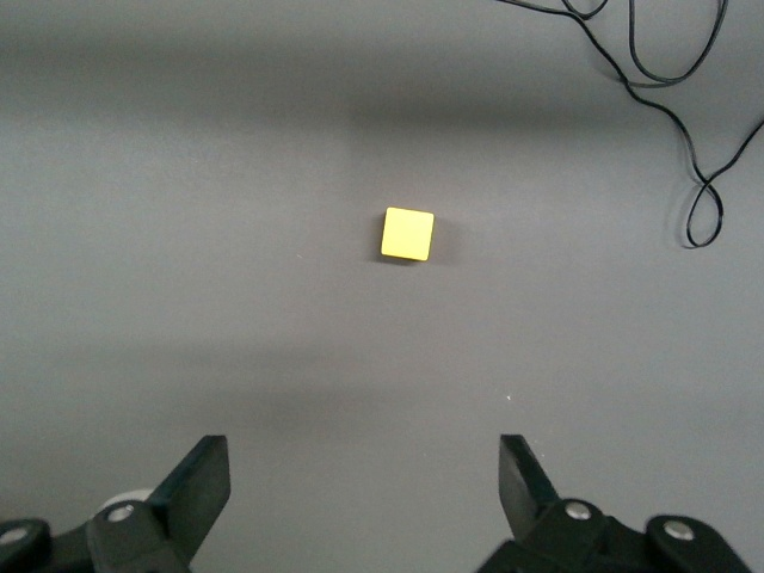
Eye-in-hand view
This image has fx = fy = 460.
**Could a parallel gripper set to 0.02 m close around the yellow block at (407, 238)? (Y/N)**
N

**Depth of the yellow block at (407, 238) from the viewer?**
488 mm

